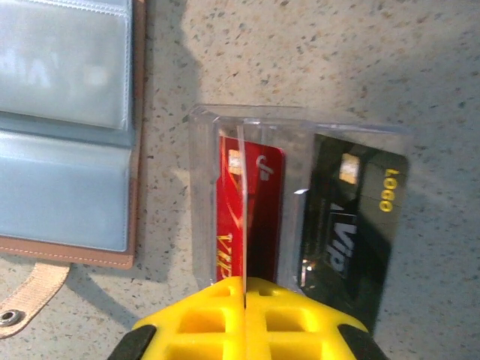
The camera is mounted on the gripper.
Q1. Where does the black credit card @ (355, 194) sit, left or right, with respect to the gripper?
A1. right

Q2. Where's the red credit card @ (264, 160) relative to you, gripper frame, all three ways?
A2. 0.3 inches right, 1.3 inches up, 1.1 inches forward

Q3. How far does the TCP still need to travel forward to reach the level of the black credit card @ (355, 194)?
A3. 1.4 inches

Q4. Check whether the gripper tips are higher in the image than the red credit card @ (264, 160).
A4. no

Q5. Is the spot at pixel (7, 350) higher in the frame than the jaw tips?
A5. no

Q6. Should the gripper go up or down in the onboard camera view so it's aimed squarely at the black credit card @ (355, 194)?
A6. up

